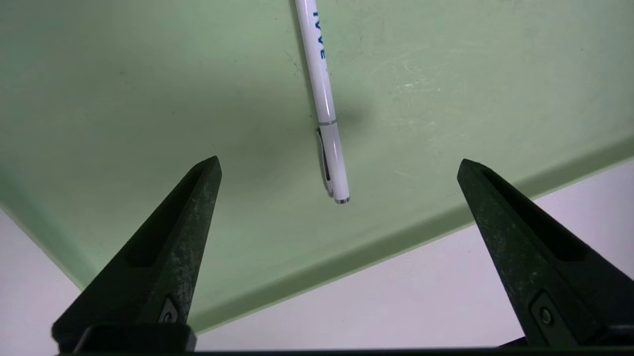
distance from camera to the white pen located at [323, 94]?
[A] 0.159 m [B] 0.075 m [C] 0.335 m [D] 0.036 m
[A]
nearer the camera? the point at [285, 16] or the point at [561, 103]
[A] the point at [285, 16] [B] the point at [561, 103]
[A]
What's the distance from my viewpoint to the point at [450, 189]?
[A] 0.193 m [B] 0.502 m [C] 0.311 m
[A]
Can you estimate how far the white pen located at [323, 94] is from the point at [450, 189]?
[A] 0.097 m [B] 0.061 m [C] 0.251 m [D] 0.156 m
[A]
